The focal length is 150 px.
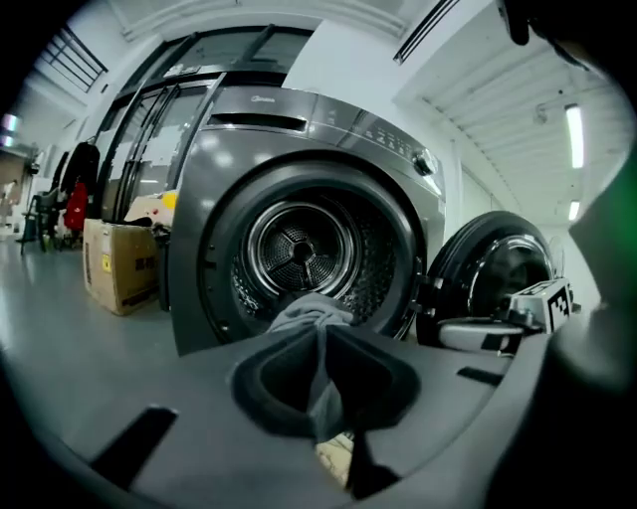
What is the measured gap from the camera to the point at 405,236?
0.981ft

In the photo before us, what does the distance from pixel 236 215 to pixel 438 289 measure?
1.389ft

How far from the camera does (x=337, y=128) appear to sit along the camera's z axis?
227mm

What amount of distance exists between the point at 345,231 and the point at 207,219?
2.049 feet

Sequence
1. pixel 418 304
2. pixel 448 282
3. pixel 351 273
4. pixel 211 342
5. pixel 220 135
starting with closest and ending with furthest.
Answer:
pixel 220 135, pixel 211 342, pixel 448 282, pixel 418 304, pixel 351 273

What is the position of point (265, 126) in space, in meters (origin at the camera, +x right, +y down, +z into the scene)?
(-0.089, -0.214, 0.201)

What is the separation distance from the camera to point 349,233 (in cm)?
74.0

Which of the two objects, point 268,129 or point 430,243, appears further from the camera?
point 430,243

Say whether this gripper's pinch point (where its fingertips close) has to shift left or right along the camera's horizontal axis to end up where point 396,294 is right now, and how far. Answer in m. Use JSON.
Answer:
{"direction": "right", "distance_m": 0.184}

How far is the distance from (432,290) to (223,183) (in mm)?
448

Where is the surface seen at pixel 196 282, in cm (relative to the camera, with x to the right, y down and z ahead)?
(-20.3, 5.0, 20.8)

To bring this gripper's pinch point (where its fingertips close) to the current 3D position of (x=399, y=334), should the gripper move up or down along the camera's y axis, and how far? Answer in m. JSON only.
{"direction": "down", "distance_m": 0.149}

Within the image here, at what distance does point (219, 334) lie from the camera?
0.227 m

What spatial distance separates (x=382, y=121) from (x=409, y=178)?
0.140m

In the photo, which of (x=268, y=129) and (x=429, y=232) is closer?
(x=268, y=129)

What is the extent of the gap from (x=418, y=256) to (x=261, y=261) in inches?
24.72

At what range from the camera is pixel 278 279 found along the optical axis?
2.329 ft

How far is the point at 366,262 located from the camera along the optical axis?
692 mm

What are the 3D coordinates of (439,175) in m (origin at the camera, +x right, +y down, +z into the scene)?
(0.328, -0.212, 0.314)

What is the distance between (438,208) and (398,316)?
28.8 cm

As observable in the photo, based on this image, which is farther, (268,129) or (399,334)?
(399,334)

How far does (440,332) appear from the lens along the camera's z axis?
5.19 inches

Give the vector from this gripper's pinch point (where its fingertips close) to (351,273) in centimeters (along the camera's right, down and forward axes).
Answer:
(16.2, 5.2, 63.6)

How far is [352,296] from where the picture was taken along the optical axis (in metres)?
0.686

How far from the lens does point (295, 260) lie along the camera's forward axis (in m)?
0.718

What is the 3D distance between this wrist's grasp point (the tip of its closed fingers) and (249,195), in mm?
222

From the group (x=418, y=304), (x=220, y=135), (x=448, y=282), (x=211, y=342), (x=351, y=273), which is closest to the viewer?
(x=220, y=135)
